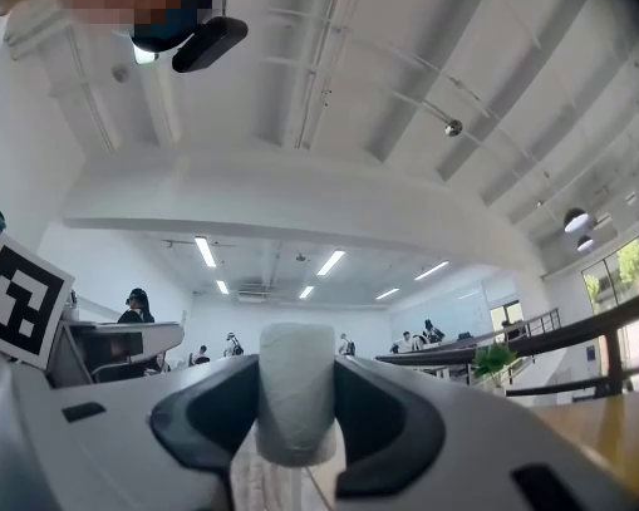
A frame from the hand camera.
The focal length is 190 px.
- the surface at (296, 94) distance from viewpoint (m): 1.65
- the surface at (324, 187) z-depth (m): 2.09
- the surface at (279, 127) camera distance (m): 2.08
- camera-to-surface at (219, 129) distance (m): 1.93
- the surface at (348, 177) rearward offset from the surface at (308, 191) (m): 0.31
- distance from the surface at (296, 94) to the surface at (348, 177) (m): 1.12
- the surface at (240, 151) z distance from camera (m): 1.98
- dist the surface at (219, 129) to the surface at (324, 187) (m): 1.52
